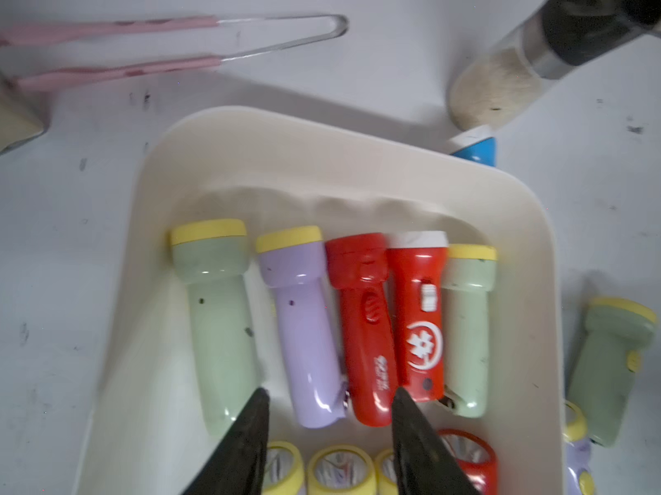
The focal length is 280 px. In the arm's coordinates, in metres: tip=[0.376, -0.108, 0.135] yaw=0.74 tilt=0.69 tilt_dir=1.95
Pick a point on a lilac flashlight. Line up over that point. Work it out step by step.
Lilac flashlight: at (306, 334)
Where the gripper would land: (291, 351)
Offset right in the picture ~ 0.009 m
Offset up in the picture ~ 0.010 m
Picture right, in the arm's axes = (cos(yaw), sin(yaw)) = (cos(0.74), sin(0.74)) = (0.738, 0.674)
Picture up, in the arm's axes = (-sin(yaw), cos(yaw)) = (-0.674, 0.738)
Move = offset right * picture right + offset up * picture up = 0.009 * (0.738, 0.674) + 0.010 * (-0.674, 0.738) = (0.000, 0.013) m
New position = tip + move = (0.376, -0.108) + (0.000, 0.013) = (0.376, -0.095) m
Distance to move = sqrt(0.000**2 + 0.013**2) = 0.013 m
Lined up to begin with (within 0.02 m)? 0.013 < 0.02, so yes
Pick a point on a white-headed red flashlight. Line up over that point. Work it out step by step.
White-headed red flashlight: at (418, 326)
Where the gripper would land: (291, 351)
Offset right in the picture ~ 0.089 m
Offset up in the picture ~ 0.012 m
Picture right, in the arm's axes = (cos(yaw), sin(yaw)) = (cos(0.74), sin(0.74)) = (0.738, 0.674)
Picture up, in the arm's axes = (-sin(yaw), cos(yaw)) = (-0.674, 0.738)
Move = offset right * picture right + offset up * picture up = 0.089 * (0.738, 0.674) + 0.012 * (-0.674, 0.738) = (0.058, 0.069) m
New position = tip + move = (0.376, -0.108) + (0.058, 0.069) = (0.434, -0.039) m
Distance to move = sqrt(0.058**2 + 0.069**2) = 0.090 m
Lined up to begin with (within 0.02 m)? 0.090 >= 0.02, so no
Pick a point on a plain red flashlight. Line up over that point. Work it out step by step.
Plain red flashlight: at (362, 330)
Where the gripper would land: (291, 351)
Offset right in the picture ~ 0.045 m
Offset up in the picture ~ 0.011 m
Picture right, in the arm's axes = (cos(yaw), sin(yaw)) = (cos(0.74), sin(0.74)) = (0.738, 0.674)
Picture up, in the arm's axes = (-sin(yaw), cos(yaw)) = (-0.674, 0.738)
Move = offset right * picture right + offset up * picture up = 0.045 * (0.738, 0.674) + 0.011 * (-0.674, 0.738) = (0.026, 0.038) m
New position = tip + move = (0.376, -0.108) + (0.026, 0.038) = (0.402, -0.070) m
Distance to move = sqrt(0.026**2 + 0.038**2) = 0.046 m
Lined up to begin with (within 0.02 m)? 0.046 >= 0.02, so no
